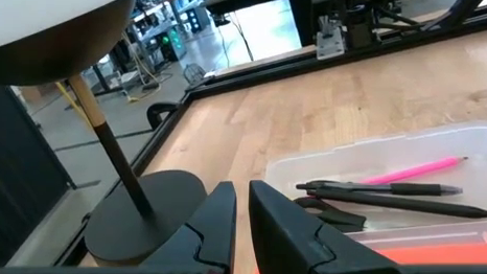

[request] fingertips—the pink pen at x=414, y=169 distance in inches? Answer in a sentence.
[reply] That's about 11.4 inches.
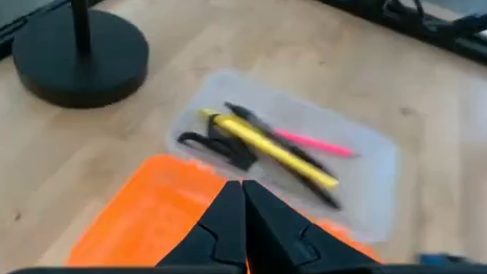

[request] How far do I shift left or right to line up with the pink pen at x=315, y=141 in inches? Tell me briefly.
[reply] About 4.3 inches right, I think.
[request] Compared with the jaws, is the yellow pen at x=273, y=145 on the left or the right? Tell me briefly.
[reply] Easy: right.
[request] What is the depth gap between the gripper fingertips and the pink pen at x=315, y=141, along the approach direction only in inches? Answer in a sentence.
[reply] The pink pen at x=315, y=141 is 10.1 inches ahead.
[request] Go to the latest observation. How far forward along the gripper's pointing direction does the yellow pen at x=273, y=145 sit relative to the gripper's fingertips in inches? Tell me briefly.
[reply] 8.9 inches more.
